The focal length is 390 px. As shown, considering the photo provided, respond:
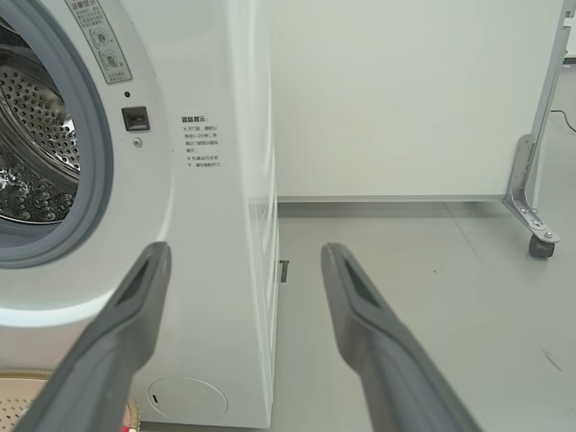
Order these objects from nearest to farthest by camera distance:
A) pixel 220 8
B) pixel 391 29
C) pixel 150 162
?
1. pixel 220 8
2. pixel 150 162
3. pixel 391 29

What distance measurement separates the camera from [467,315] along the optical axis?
2.459ft

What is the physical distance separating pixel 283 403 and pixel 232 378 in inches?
6.24

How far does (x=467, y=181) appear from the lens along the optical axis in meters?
0.985

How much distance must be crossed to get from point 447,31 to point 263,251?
638 mm

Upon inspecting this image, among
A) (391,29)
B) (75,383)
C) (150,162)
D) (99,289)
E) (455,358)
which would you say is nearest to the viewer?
(75,383)

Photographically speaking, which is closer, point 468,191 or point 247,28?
point 247,28

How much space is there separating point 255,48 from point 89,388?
1.301 ft

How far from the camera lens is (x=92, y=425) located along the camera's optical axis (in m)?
0.054

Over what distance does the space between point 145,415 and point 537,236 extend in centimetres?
85.6

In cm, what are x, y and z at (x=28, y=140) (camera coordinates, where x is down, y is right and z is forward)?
(-15.1, -50.1, 69.2)

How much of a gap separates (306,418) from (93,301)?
13.79 inches

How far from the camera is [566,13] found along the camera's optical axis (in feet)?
2.600

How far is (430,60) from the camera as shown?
84.6cm

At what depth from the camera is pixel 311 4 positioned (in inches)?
31.40

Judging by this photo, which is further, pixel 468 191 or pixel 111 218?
pixel 468 191

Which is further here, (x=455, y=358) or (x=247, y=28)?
(x=455, y=358)

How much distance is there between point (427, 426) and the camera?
61 mm

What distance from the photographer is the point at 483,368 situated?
2.107ft

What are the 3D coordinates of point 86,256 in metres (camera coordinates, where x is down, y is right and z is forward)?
(0.042, -0.216, 0.387)

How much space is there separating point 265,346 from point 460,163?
0.699 m

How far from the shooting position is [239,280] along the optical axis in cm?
38.0

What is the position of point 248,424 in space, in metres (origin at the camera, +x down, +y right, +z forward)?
(0.286, -0.053, 0.503)
